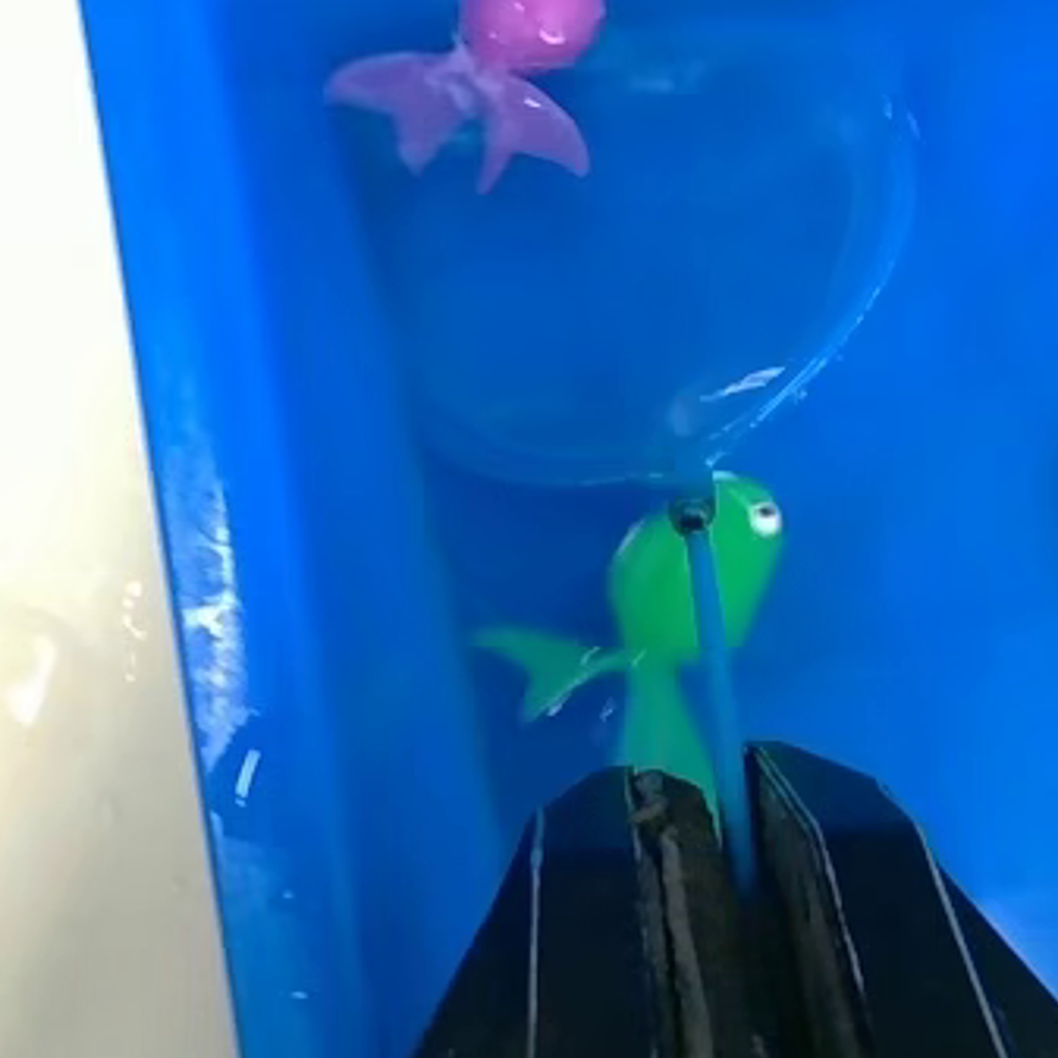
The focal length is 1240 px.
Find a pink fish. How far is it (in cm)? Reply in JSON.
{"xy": [485, 39], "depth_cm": 15.3}
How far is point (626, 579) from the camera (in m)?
0.140
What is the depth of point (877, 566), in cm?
14.9
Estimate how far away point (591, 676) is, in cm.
14.1
